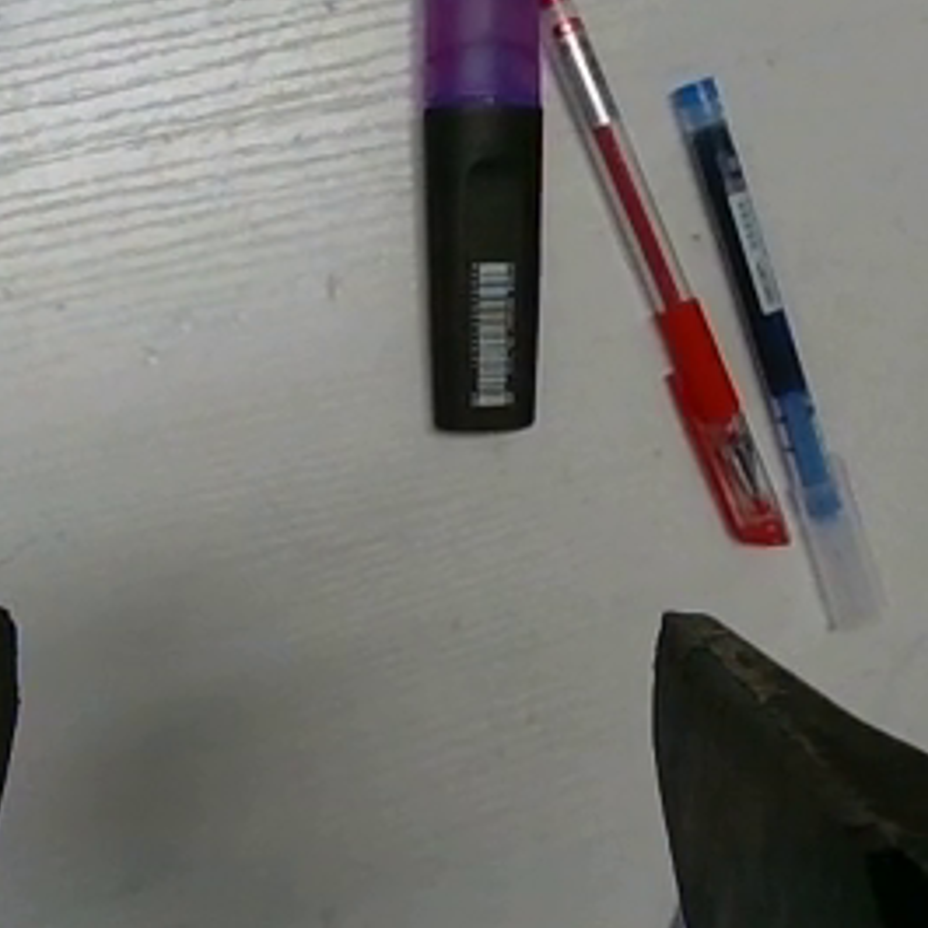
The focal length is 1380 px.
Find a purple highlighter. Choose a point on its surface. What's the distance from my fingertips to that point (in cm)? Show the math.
Where the fingertips would meet: pixel (326, 641), depth ≈ 14.9 cm
Purple highlighter: pixel (485, 8), depth ≈ 30.2 cm
Ahead = object depth − fingertip depth = 30.2 − 14.9 = 15.3 cm
Right of the fingertips ≈ 2.9 cm
Down from the fingertips ≈ -12.2 cm
Total distance = √(ahead² + right² + down²) = √(15.3² + 2.9² + (-12.2)²) = 19.8 cm
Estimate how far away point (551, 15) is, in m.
0.317
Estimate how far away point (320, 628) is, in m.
0.326
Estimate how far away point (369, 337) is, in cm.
32.1
